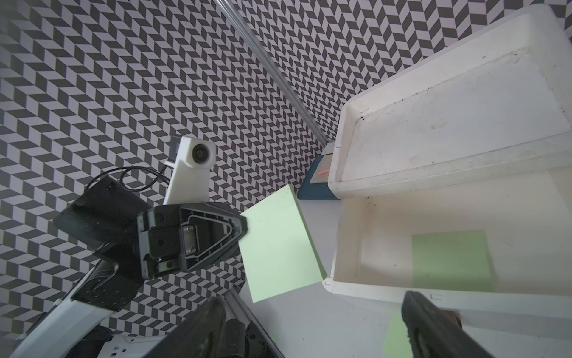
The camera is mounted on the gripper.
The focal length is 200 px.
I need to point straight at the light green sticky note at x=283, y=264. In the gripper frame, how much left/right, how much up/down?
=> 1.5 cm to the left, 4.4 cm down
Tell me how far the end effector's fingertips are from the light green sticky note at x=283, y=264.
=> 7.7 cm
